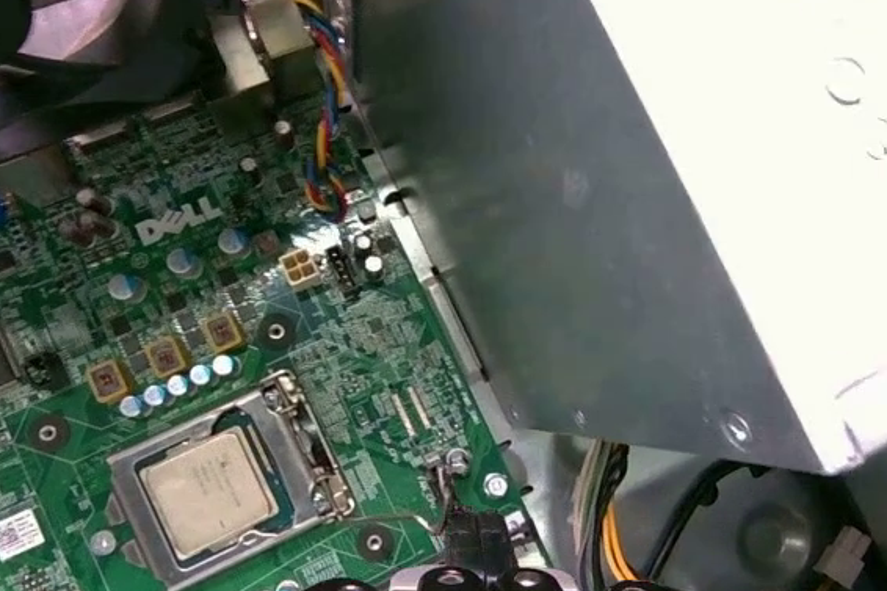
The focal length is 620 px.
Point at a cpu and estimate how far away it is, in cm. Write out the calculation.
Location: (209, 493)
Edges: (156, 517), (260, 467)
Span in the image = √((260 - 156)² + (517 - 467)²) = 115 px
Real span ≈ 3.4 cm
Depth = focal length × real span / span in the image = 620 × 3.4 / 115 = 18.3 cm
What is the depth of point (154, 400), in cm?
18.9
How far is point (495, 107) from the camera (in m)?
0.113
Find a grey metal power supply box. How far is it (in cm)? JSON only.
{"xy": [654, 188], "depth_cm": 7.8}
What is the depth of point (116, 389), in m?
0.189
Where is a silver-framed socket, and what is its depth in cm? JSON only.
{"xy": [298, 436], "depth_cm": 19.9}
